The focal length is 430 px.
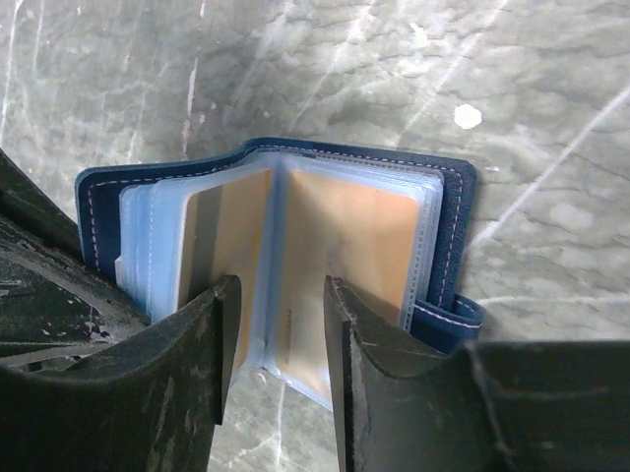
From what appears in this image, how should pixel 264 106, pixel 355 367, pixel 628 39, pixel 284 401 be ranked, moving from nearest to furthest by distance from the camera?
1. pixel 355 367
2. pixel 628 39
3. pixel 264 106
4. pixel 284 401

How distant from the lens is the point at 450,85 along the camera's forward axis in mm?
129

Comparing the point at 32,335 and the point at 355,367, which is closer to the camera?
the point at 355,367

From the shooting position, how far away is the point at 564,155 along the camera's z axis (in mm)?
117

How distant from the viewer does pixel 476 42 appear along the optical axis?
4.82 inches

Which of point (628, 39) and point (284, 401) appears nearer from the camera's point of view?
point (628, 39)

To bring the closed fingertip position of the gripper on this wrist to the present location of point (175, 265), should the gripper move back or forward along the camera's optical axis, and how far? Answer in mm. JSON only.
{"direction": "back", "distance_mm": 32}

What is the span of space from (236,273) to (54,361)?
0.208 feet

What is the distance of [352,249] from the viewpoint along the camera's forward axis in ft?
0.470

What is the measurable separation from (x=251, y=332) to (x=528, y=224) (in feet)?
0.355

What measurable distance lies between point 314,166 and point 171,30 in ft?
0.327

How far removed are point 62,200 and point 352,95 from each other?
0.215 meters

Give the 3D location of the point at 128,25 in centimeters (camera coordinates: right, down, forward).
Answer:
(-9.0, -10.1, 19.9)

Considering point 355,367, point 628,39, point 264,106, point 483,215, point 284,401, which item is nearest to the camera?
point 355,367

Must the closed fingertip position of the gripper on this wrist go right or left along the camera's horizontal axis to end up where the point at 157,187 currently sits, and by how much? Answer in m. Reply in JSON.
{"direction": "left", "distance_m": 0.031}

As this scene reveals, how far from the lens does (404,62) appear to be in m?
0.134

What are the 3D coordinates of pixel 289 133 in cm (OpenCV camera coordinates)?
(-1.0, -3.9, 16.3)

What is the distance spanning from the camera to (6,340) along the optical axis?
12.3 cm

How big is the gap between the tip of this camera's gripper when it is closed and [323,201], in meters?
0.033

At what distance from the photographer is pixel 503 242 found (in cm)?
13.0

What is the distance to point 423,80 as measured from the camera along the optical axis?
0.133m

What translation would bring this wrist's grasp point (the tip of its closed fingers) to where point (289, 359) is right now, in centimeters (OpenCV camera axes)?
(0.2, 3.2, 2.5)

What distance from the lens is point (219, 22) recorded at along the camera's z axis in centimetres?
17.0

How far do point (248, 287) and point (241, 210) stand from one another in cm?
3.4

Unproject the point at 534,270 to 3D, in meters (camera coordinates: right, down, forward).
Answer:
(0.064, 0.010, 0.127)

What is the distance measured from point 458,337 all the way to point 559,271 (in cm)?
3.4

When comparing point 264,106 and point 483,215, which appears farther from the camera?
point 264,106
